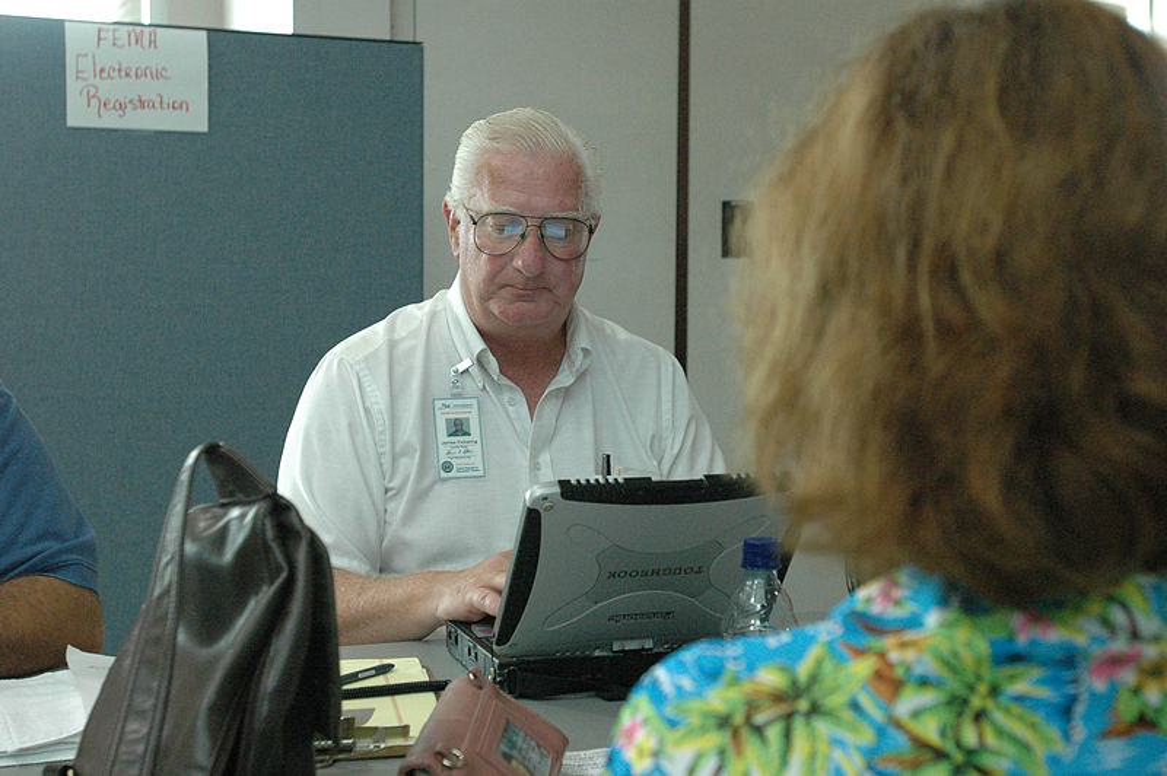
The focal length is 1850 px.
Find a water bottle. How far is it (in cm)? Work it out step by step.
Position in the image: (759, 592)
Opposite edges: (756, 632), (763, 537)
Size in pixels = √((763 − 756)² + (632 − 537)²) = 95 px
True size ≈ 8.6 cm
Depth = focal length × true size / size in pixels = 1850 × 8.6 / 95 = 167.5 cm
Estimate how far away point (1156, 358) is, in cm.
99.7
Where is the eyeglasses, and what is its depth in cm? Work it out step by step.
Position in the image: (517, 228)
Opposite edges: (474, 229), (591, 238)
Size in pixels = √((591 − 474)² + (238 − 229)²) = 117 px
True size ≈ 13.3 cm
Depth = focal length × true size / size in pixels = 1850 × 13.3 / 117 = 210.3 cm
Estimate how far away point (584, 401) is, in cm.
217.3
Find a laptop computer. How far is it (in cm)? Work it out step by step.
Position in the image: (613, 579)
Opposite edges: (467, 667), (759, 495)
Size in pixels = √((759 − 467)² + (667 − 495)²) = 339 px
True size ≈ 29.4 cm
Depth = focal length × true size / size in pixels = 1850 × 29.4 / 339 = 160.4 cm
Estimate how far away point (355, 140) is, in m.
2.492
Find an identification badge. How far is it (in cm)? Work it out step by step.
Position in the image: (458, 438)
Opposite edges: (454, 397), (463, 476)
Size in pixels = √((463 − 454)² + (476 − 397)²) = 80 px
True size ≈ 8.9 cm
Depth = focal length × true size / size in pixels = 1850 × 8.9 / 80 = 205.8 cm
